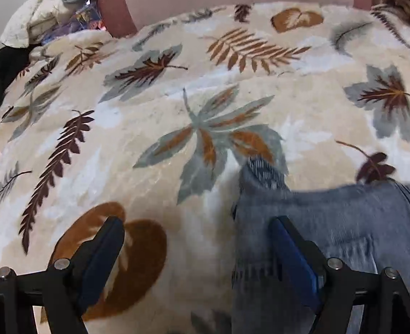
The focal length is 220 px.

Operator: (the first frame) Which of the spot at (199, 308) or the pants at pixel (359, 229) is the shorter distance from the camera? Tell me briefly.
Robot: Going with the pants at pixel (359, 229).
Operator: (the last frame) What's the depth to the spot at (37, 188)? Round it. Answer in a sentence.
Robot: It's 23 centimetres away.
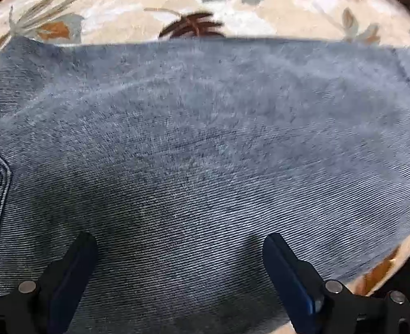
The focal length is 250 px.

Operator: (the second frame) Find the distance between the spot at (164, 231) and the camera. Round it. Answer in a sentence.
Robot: The depth is 12 centimetres.
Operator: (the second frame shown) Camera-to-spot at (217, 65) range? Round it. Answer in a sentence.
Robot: It's roughly 15 centimetres from the lens.
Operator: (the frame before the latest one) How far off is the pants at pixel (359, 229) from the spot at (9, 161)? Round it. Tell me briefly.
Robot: Around 47 centimetres.
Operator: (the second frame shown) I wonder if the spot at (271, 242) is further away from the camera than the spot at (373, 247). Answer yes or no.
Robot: no
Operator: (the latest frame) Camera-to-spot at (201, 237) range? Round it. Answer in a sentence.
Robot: It's roughly 12 centimetres from the lens.
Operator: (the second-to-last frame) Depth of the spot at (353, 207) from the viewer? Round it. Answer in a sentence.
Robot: It's roughly 11 centimetres from the lens.
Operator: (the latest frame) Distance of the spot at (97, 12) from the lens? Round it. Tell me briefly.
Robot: Roughly 20 centimetres from the viewpoint.
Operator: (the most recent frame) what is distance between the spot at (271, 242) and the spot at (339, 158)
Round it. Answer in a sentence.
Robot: I get 7 centimetres.
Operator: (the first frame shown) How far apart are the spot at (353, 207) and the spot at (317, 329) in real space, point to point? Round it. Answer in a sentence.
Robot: They're about 9 centimetres apart.
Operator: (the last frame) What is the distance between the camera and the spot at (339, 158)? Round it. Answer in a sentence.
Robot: That's 14 centimetres.
